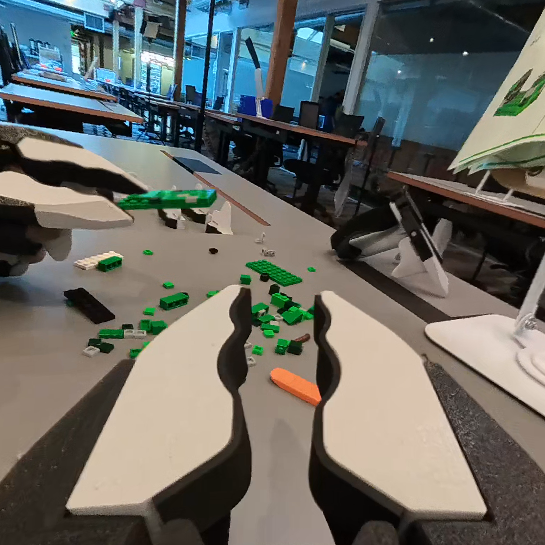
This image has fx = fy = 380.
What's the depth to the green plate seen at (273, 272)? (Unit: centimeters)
45.2 centimeters
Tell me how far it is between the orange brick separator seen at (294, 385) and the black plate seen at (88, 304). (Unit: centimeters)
17.5 centimeters
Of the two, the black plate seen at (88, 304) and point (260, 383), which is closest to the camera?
point (260, 383)
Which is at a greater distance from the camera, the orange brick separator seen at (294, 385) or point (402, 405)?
the orange brick separator seen at (294, 385)
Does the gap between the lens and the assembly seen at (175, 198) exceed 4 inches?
yes
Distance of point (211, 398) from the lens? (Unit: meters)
0.080 meters
